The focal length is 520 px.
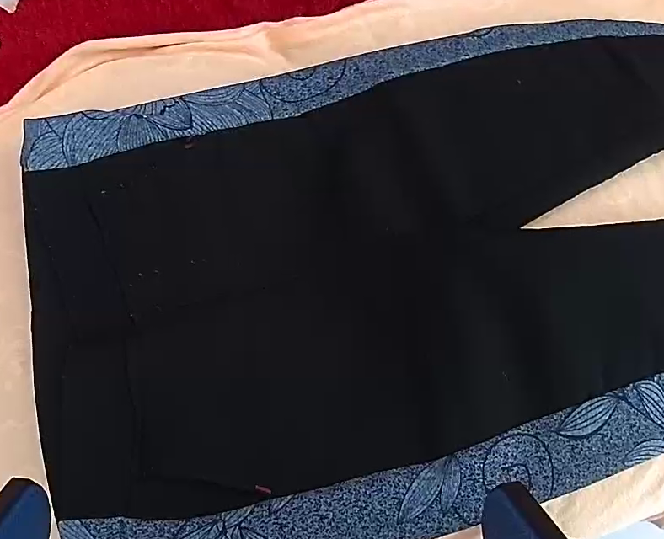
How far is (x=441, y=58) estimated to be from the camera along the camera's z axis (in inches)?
16.96

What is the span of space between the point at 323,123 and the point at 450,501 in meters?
0.297

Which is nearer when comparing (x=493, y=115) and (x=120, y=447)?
(x=120, y=447)

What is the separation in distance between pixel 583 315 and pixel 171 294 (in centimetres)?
27.9

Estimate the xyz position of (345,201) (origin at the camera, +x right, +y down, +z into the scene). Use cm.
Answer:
(1.1, -4.9, 37.7)

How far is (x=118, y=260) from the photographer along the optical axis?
0.346 m

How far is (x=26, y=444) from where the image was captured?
0.309 metres

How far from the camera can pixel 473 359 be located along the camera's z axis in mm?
319

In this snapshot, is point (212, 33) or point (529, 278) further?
point (212, 33)

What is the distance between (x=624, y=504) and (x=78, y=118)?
1.734 feet

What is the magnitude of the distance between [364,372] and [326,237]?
0.326 ft

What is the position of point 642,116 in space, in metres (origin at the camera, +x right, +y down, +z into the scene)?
(0.282, -0.143, 0.396)

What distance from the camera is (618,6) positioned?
0.468 m

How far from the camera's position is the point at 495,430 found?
30.8 centimetres

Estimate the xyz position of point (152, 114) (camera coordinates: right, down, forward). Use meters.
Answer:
(-0.143, -0.130, 0.397)

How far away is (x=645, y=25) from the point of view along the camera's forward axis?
1.496 feet

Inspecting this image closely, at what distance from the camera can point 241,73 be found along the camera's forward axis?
457 millimetres

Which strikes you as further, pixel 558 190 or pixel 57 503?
pixel 558 190

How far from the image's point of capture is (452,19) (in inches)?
17.90

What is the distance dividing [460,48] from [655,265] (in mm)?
247

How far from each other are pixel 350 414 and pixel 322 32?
13.95 inches
